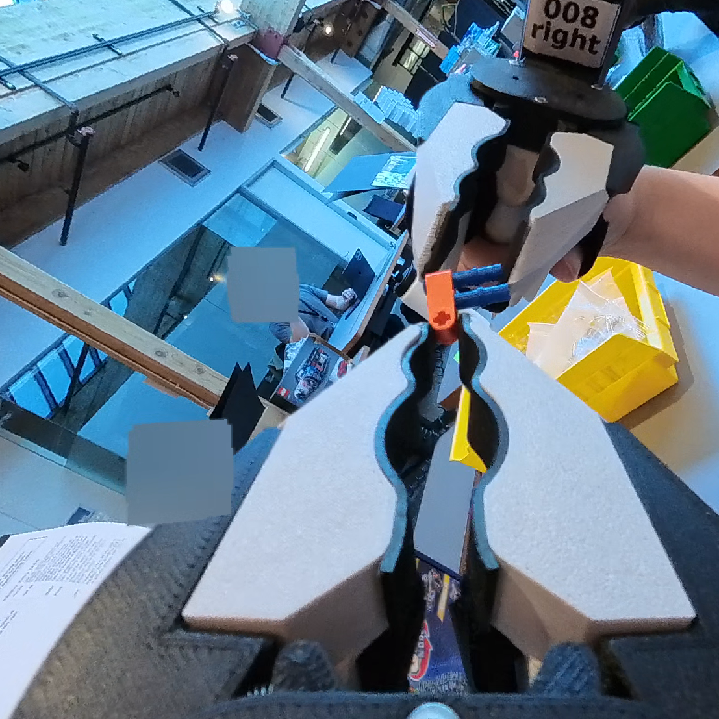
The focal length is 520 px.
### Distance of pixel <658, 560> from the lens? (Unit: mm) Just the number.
64

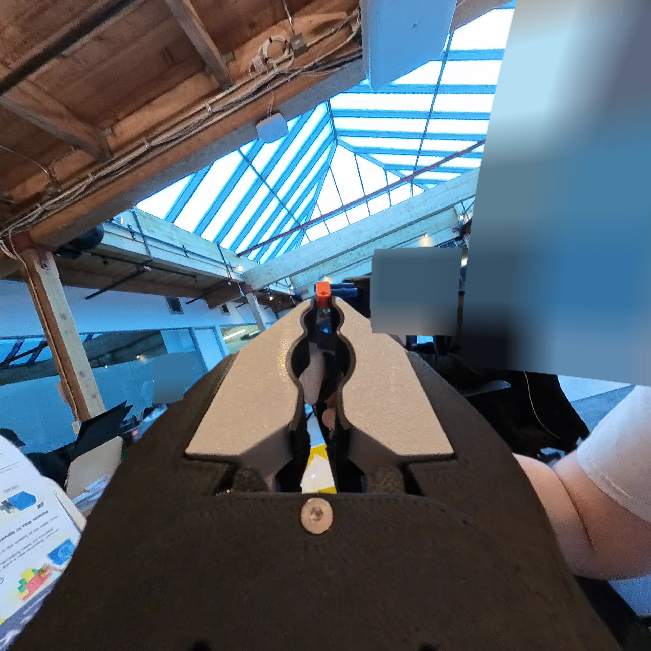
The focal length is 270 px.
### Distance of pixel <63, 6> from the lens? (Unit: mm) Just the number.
1625

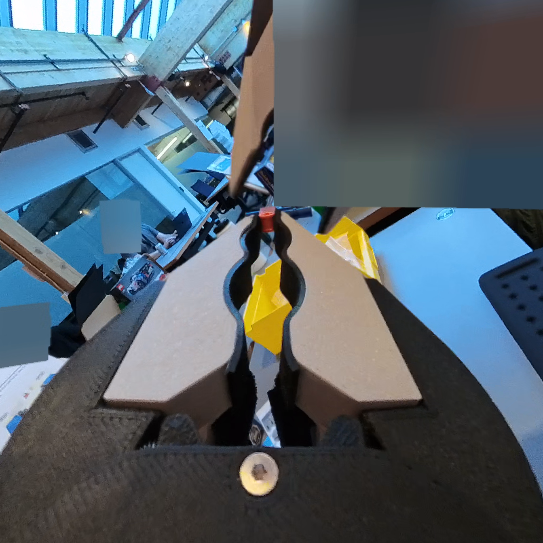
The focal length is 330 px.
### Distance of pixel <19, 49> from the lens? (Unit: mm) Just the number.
3924

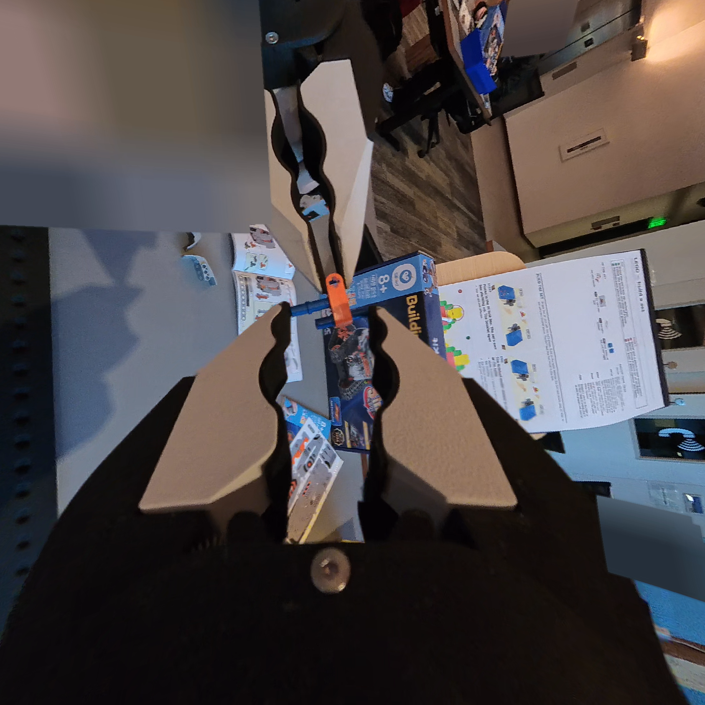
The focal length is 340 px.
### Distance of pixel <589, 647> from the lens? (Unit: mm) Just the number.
47

